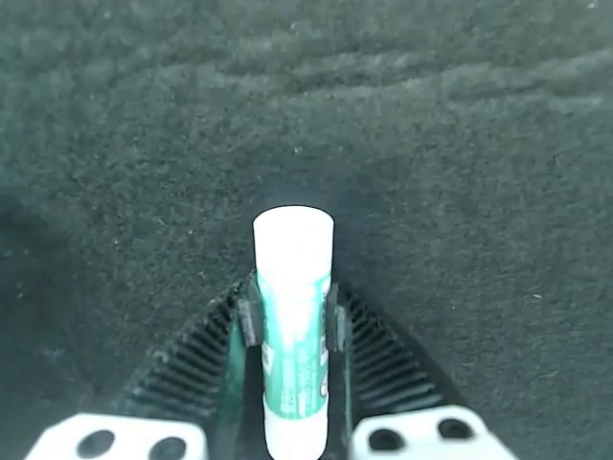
[request] Need the farther of point [219, 271] and the glue stick at [292, 250] from the camera.
[reply] point [219, 271]
[request] Tell me if point [148, 78] is beyond 6cm from the camera. True or false?
[reply] true
[request] How far into the scene is point [566, 218], counting from the camera? No need to be exact.
[reply] about 14cm
